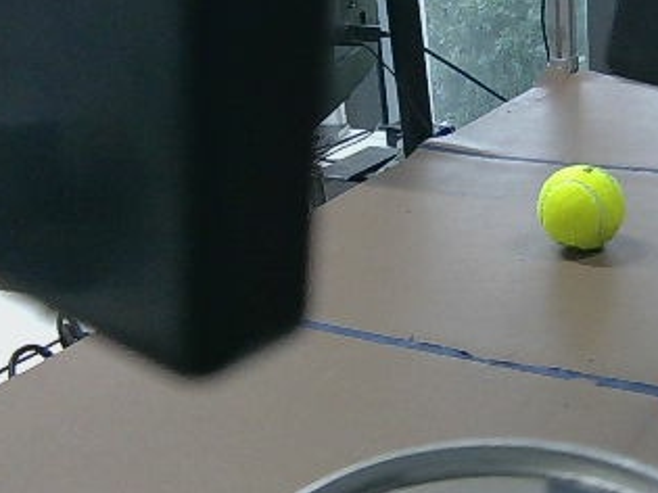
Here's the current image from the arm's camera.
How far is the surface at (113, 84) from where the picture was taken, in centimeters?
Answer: About 10.2 centimeters.
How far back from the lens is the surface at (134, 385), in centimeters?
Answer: I'd say 64.2 centimeters.
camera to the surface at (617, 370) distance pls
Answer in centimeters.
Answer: Approximately 57.5 centimeters.
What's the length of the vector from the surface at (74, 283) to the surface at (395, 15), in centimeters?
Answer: Close to 112.7 centimeters.
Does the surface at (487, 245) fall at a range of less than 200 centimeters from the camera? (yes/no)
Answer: yes
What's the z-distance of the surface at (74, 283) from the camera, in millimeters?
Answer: Somewhere near 114 millimeters.
